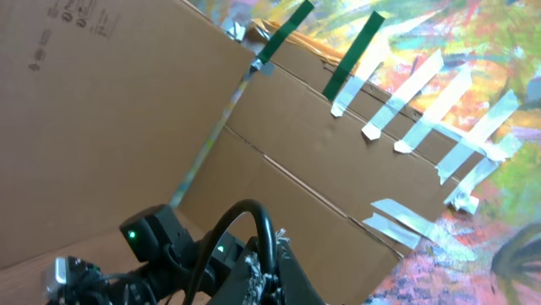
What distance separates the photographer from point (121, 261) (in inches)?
33.23

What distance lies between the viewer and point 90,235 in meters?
0.85

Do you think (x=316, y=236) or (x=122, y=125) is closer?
(x=122, y=125)

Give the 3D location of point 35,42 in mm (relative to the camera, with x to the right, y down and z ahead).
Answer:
(-393, -183, 454)

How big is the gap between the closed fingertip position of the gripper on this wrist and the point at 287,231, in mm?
972

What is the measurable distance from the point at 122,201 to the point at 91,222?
10.1cm

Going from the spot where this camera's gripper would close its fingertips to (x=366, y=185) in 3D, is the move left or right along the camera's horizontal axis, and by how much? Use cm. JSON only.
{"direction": "right", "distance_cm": 31.5}

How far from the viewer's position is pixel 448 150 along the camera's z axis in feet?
2.65

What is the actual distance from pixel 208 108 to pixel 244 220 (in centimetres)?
45.0

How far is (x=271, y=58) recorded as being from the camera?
3.358 feet

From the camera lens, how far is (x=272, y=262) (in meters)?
0.08

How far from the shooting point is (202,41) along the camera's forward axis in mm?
755

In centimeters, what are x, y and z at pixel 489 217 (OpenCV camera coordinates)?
(62.4, 18.5, 78.0)

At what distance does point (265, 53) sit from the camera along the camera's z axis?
102.3cm

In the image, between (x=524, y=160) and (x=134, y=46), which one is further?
(x=524, y=160)

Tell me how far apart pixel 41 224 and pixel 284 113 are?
30.51 inches

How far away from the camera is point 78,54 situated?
0.52 m

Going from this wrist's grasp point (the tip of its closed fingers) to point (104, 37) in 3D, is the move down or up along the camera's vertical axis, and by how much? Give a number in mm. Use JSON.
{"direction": "up", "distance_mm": 261}

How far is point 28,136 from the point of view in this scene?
1.742 ft

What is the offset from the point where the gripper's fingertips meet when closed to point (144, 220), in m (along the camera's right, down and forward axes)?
(-0.176, 0.060, 0.284)

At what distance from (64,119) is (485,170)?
1072 millimetres

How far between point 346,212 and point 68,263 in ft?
2.59

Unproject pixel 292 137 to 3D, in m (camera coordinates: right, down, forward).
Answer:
(0.075, -0.056, 1.008)

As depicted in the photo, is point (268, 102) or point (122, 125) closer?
point (122, 125)

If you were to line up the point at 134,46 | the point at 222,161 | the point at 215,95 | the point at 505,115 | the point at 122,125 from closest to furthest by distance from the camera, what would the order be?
1. the point at 134,46
2. the point at 122,125
3. the point at 505,115
4. the point at 215,95
5. the point at 222,161

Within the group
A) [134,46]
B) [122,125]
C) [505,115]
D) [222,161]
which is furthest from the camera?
[222,161]

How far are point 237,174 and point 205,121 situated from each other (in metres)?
0.25
